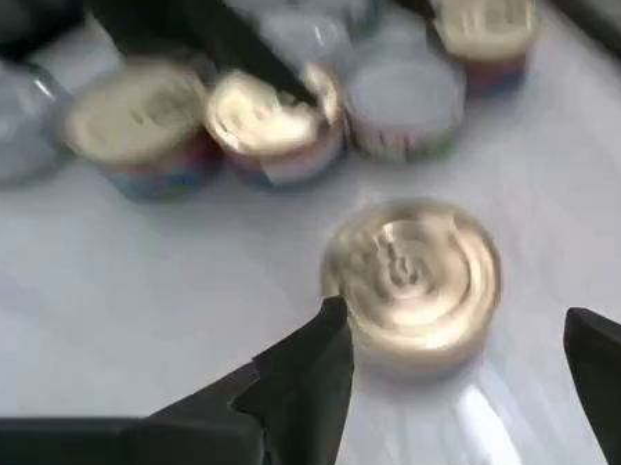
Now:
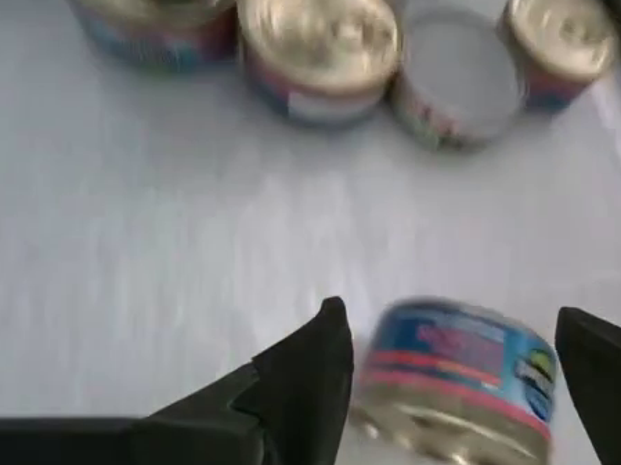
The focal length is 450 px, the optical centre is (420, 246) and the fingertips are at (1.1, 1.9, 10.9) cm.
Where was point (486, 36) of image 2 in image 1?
[418, 59]
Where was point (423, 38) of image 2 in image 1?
[362, 82]
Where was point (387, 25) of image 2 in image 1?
[324, 85]
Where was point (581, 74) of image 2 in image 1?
[516, 46]
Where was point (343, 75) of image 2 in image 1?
[297, 134]
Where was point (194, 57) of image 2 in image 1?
[191, 173]
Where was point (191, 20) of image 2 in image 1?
[169, 142]
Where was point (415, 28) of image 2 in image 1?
[353, 78]
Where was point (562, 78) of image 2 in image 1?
[500, 59]
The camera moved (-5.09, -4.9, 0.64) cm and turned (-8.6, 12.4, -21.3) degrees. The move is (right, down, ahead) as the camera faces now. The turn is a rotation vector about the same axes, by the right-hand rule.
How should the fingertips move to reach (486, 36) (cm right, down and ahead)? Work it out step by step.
Same point in image 1: (418, 59)
Lens distortion: small
Without the rotation = (418, 59) rotated by (8.6, -12.4, 21.3) degrees = (405, -32)
Parallax in x = 405 - 486 = -81 px
Pixels from centre = 405 - 420 = -15 px
Depth = (focal length · move right - pixels from centre · move ahead) / parallax = (450 · (-5.09) - (-15) · 0.64) / (-81) = (-2290.5 - (-9.6)) / (-81) = -2280.9 / (-81) = 28.2 cm
Right of the camera = (x - centre x) · depth / focal length = (486 - 420) · 28.2 / 450 = 4.1 cm
Down from the camera = (y - centre y) · depth / focal length = (36 - 246) · 28.2 / 450 = -13.2 cm
Offset = (right, down, depth) - fingertips = (4.1, -13.2, 28.2) - (1.1, 1.9, 10.9) = (3.0, -15.1, 17.3) cm
Would closing now pinch that exact spot? no
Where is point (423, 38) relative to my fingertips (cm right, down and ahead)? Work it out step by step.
Same point in image 1: (362, 82)
Lens distortion: small
Without the rotation = (362, 82) rotated by (8.6, -12.4, 21.3) degrees = (339, -37)
Parallax in x = 339 - 423 = -84 px
Pixels from centre = 339 - 420 = -81 px
Depth = (focal length · move right - pixels from centre · move ahead) / parallax = (450 · (-5.09) - (-81) · 0.64) / (-84) = (-2290.5 - (-51.84)) / (-84) = -2238.66 / (-84) = 26.7 cm
Right of the camera = (x - centre x) · depth / focal length = (423 - 420) · 26.7 / 450 = 0.2 cm
Down from the camera = (y - centre y) · depth / focal length = (38 - 246) · 26.7 / 450 = -12.3 cm
Offset = (right, down, depth) - fingertips = (0.2, -12.3, 26.7) - (1.1, 1.9, 10.9) = (-0.9, -14.2, 15.8) cm
Would closing now pinch that exact spot? no
